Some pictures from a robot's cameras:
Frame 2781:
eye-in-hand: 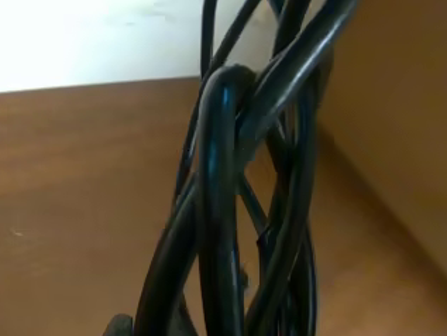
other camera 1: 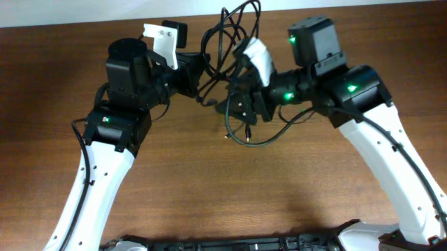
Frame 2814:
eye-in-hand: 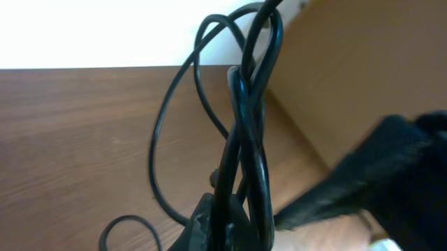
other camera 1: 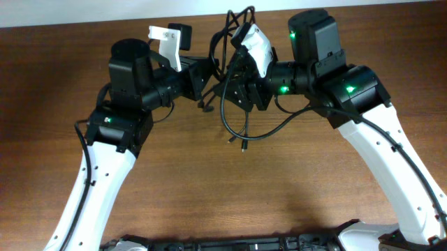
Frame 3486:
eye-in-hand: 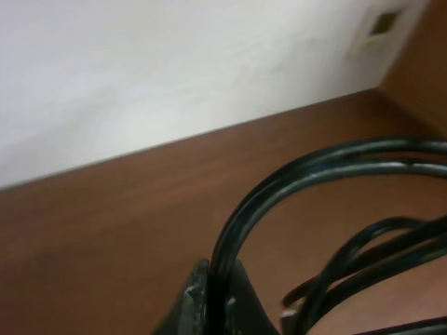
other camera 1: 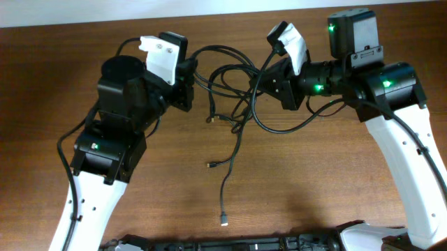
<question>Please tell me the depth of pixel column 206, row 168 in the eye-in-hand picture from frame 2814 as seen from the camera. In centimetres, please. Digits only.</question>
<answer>55.1</answer>
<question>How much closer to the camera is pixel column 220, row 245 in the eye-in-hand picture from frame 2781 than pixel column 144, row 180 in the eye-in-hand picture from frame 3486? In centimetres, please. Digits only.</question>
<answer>49.8</answer>
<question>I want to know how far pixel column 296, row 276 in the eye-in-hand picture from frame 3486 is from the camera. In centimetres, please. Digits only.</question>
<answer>48.7</answer>
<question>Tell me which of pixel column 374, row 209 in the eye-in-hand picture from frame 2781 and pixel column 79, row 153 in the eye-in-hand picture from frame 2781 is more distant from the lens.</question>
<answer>pixel column 374, row 209 in the eye-in-hand picture from frame 2781</answer>
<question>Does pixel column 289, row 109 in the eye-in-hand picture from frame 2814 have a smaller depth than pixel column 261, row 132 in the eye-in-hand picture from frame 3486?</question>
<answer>No.</answer>
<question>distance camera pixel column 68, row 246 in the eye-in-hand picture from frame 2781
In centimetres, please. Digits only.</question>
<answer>48.3</answer>
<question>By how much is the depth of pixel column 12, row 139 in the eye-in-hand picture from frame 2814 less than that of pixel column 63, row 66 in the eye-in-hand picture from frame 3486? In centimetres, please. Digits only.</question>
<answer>7.0</answer>
